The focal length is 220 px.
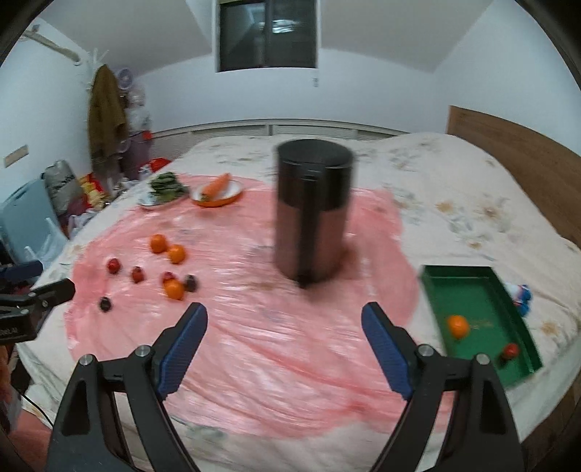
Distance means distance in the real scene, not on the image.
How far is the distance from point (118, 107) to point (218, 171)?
55.27 inches

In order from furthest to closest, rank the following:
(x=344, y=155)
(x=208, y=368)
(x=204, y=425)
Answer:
(x=344, y=155) > (x=208, y=368) > (x=204, y=425)

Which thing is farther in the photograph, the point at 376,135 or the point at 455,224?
the point at 376,135

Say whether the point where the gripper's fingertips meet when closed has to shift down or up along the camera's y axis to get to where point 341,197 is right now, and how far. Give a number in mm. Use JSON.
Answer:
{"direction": "up", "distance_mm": 106}

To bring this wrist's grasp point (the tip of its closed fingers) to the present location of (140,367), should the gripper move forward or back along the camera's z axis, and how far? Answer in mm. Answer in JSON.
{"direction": "back", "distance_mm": 70}

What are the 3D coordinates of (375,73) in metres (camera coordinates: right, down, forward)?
(0.837, -1.559, 1.490)

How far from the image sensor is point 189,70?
5.018 ft

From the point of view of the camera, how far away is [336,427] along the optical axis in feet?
0.61

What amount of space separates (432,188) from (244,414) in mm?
897

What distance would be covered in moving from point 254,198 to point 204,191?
0.507 ft

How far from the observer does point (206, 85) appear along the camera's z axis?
1651 mm

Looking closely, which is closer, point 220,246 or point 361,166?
point 220,246

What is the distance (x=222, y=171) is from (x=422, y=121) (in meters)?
2.05

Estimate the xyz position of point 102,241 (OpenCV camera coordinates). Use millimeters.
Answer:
(-521, -4, 480)

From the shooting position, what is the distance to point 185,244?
48.1cm

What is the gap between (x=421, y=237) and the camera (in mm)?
517

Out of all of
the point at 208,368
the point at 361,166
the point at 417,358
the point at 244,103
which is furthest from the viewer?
the point at 244,103

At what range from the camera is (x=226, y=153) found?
1113 millimetres

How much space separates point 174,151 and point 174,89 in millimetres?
699

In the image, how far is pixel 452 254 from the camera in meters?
0.46

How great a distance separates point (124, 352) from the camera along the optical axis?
0.24 metres

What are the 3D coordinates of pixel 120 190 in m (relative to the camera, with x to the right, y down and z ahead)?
(-1.339, -0.433, 1.425)

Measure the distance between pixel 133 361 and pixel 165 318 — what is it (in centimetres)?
29.5

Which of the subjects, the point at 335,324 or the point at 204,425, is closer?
the point at 204,425

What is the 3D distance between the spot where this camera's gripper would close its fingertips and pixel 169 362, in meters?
0.08

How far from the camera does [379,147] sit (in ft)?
3.79

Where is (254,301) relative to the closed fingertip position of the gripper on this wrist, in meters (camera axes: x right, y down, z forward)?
(-0.051, 0.059, 0.224)
